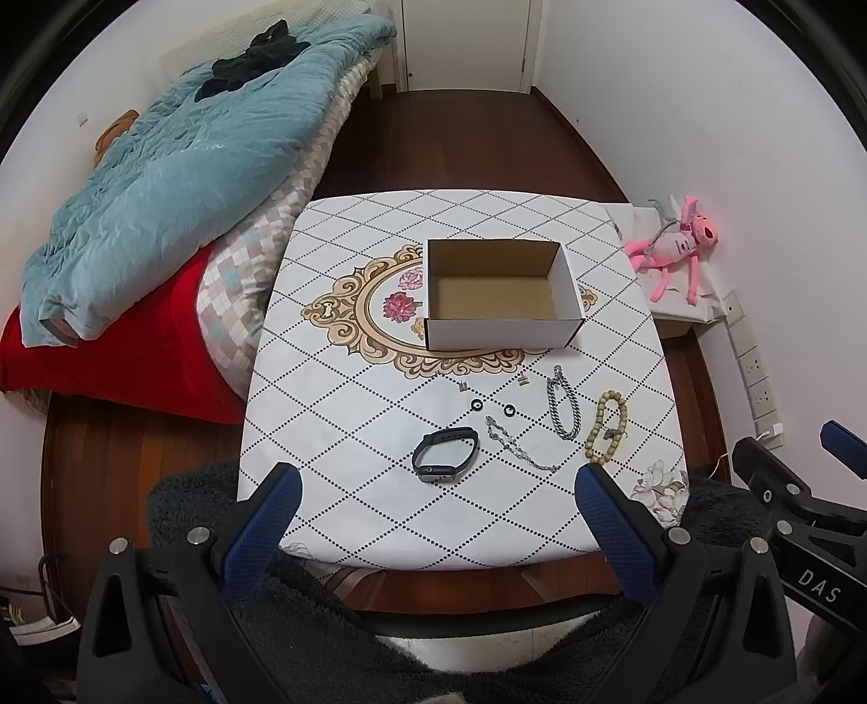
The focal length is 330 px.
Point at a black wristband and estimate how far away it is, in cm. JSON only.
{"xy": [428, 473], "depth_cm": 32.2}
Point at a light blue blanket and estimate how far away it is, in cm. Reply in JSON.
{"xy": [191, 167], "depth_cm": 36.0}
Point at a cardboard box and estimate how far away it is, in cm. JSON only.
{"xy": [492, 294], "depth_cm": 42.9}
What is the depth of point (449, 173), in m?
1.216
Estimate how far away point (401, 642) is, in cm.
27.3
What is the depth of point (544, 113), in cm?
153.0
